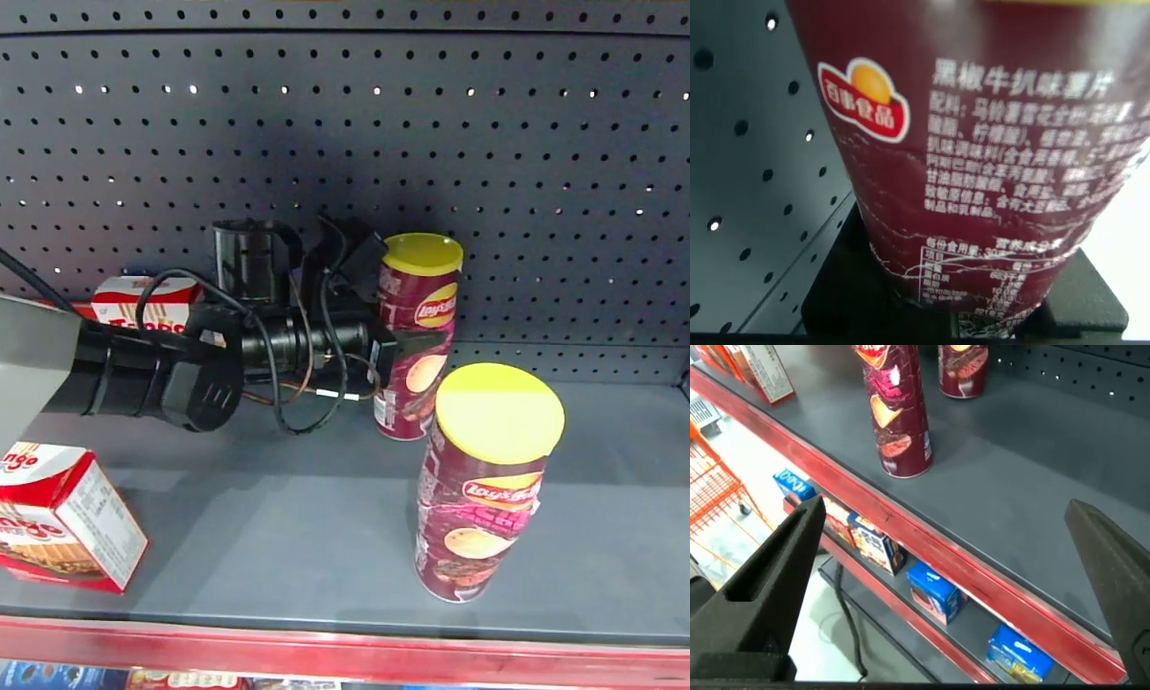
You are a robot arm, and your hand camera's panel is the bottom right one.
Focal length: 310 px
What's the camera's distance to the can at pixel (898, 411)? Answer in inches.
About 12.0 inches from the camera.
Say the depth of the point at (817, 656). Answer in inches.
The point at (817, 656) sits about 47.5 inches away.
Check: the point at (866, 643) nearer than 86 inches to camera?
Yes
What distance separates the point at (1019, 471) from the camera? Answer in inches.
About 14.3 inches from the camera.
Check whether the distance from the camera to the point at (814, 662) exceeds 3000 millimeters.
No
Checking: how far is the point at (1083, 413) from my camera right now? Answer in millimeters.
I'd say 412 millimeters.
